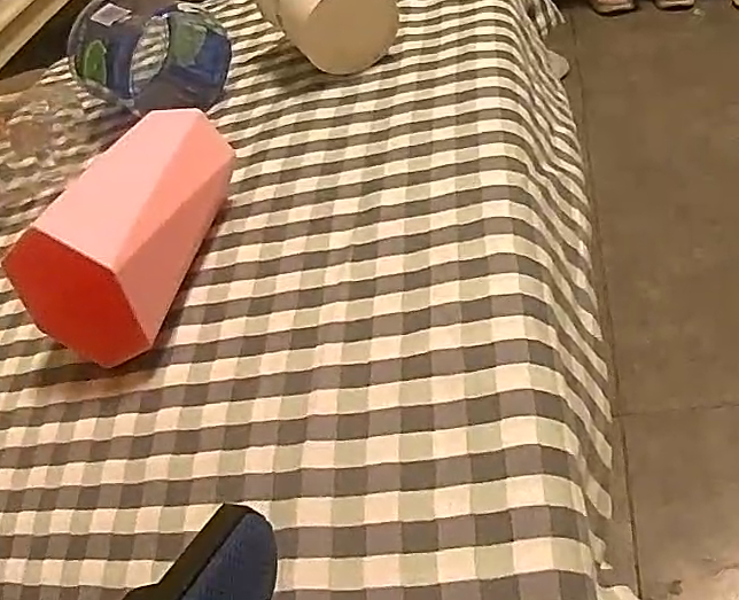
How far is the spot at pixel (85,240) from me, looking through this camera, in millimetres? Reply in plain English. Approximately 228 millimetres.
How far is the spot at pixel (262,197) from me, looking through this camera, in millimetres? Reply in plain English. Approximately 308 millimetres.
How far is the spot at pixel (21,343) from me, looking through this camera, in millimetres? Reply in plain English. Approximately 299 millimetres.
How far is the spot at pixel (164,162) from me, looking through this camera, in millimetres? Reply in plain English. Approximately 264 millimetres.
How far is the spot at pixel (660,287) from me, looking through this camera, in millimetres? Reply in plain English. Approximately 853 millimetres.
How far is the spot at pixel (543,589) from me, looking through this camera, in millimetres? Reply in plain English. Approximately 161 millimetres.
